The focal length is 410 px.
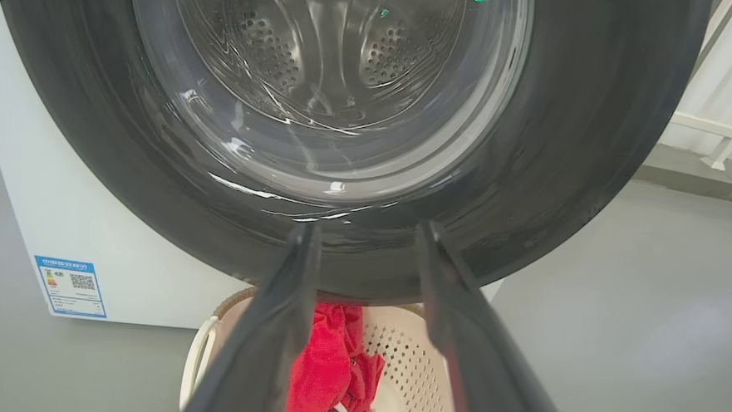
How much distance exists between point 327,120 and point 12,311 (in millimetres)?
524

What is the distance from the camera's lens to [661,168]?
140.3cm

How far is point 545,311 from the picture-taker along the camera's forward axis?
2.611 feet

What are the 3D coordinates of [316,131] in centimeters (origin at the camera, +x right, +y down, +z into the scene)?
(-5.2, -7.8, 42.4)

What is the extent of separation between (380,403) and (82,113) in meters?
0.489

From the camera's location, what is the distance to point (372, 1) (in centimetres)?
36.2

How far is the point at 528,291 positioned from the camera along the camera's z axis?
82.7 cm

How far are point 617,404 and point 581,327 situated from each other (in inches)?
5.88

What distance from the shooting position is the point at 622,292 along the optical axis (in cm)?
89.4

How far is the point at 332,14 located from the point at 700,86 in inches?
63.97

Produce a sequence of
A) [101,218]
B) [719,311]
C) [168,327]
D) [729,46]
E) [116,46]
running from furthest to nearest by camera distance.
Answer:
1. [729,46]
2. [719,311]
3. [168,327]
4. [101,218]
5. [116,46]

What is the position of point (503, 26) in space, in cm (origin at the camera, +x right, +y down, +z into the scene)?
(12.0, -15.5, 33.7)

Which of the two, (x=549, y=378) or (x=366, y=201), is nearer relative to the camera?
(x=366, y=201)

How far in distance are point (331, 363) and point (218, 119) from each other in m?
0.267

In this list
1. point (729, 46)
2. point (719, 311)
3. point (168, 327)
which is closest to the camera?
point (168, 327)

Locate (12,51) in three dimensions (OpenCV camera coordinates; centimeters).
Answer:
(-30.7, -13.3, 33.0)

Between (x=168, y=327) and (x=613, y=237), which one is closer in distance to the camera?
(x=168, y=327)

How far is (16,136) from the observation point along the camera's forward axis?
0.379 meters

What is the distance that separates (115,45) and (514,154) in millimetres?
353

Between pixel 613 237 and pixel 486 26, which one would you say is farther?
pixel 613 237

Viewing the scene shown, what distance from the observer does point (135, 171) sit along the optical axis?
366 millimetres

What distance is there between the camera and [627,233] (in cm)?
109.1

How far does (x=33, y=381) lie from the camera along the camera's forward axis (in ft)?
1.640
